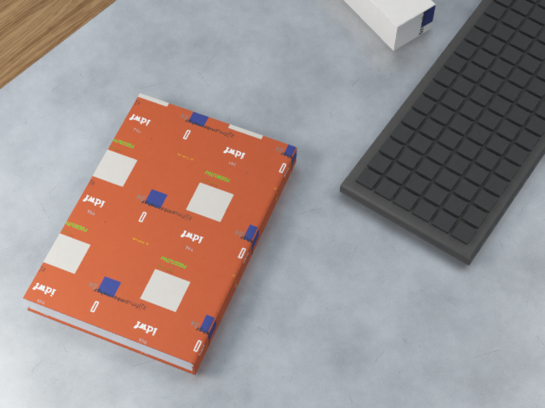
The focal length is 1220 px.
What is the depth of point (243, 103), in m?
1.120
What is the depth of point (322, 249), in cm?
104.3
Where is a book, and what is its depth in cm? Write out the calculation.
Location: (163, 233)
Endpoints: (83, 191), (246, 268)
Size in pixels = sqrt((246 - 83)**2 + (268 - 191)**2) = 180 px
True size ~ 15.4 cm
Distance = focal length * true size / size in pixels = 1220 * 15.4 / 180 = 104.4 cm
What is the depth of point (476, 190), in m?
1.055
